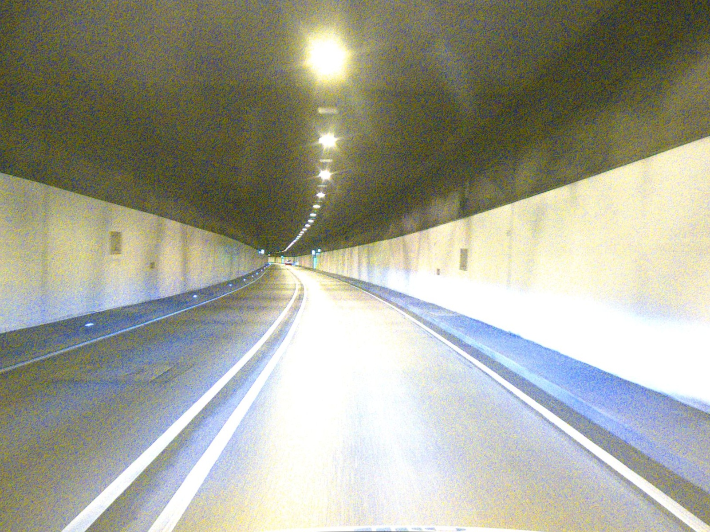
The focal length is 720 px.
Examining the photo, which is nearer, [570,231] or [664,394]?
[664,394]

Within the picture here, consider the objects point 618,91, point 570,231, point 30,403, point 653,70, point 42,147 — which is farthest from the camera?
point 42,147

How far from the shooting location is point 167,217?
25.8 meters

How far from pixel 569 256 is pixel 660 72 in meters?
3.57

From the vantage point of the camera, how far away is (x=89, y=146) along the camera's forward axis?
55.8 feet

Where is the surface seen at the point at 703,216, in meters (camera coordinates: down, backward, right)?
(-0.48, -7.17, 3.53)

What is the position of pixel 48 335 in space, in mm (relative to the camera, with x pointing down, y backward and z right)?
(1145, -12556, -5310)

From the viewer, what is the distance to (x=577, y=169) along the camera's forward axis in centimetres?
1115

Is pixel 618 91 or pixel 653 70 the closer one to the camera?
pixel 653 70

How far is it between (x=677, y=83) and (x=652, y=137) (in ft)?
2.40

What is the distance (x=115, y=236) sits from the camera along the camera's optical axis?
1940 cm

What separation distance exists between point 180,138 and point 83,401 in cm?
1495

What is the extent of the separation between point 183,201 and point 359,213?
23.8 metres

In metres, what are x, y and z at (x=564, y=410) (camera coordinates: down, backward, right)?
(1.48, -7.65, 2.25)

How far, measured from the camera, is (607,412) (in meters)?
6.88

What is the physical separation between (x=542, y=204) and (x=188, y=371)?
6.92 meters

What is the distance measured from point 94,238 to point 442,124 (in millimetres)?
9032

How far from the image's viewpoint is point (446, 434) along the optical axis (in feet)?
21.1

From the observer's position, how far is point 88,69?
1395cm

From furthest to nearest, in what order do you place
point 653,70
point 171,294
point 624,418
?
point 171,294 → point 653,70 → point 624,418

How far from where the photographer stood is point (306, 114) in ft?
56.9

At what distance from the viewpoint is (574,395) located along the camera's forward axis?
25.5 ft

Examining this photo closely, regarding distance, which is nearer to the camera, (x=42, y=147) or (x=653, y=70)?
(x=653, y=70)
